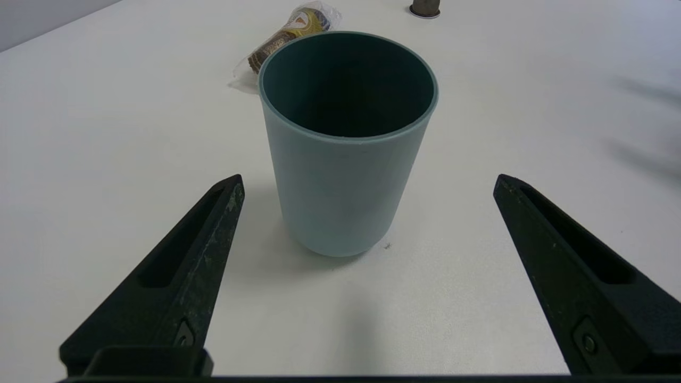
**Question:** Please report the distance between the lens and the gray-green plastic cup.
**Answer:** Roughly 18.9 cm from the viewpoint.

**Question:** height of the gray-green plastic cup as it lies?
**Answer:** Its top is 10.2 cm up.

